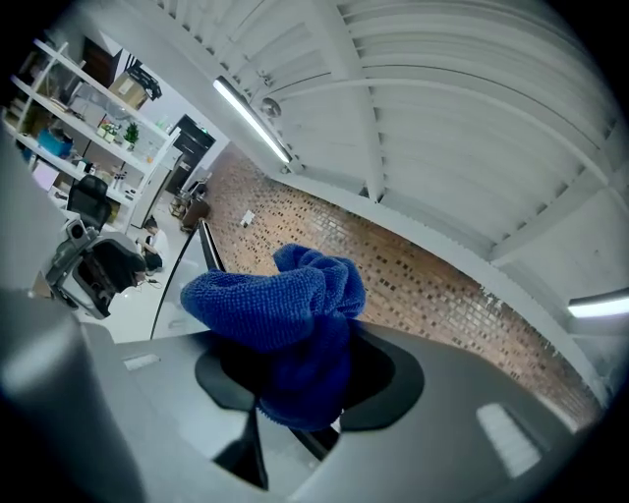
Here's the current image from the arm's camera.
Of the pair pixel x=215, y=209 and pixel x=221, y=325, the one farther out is pixel x=215, y=209.
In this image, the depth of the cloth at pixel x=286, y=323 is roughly 0.07 meters.
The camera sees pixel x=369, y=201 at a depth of 1.61 meters.
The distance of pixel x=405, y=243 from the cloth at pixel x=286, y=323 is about 1.56 meters.
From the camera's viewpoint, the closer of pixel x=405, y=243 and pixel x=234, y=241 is pixel x=405, y=243.
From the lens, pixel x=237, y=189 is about 3.19 meters away.
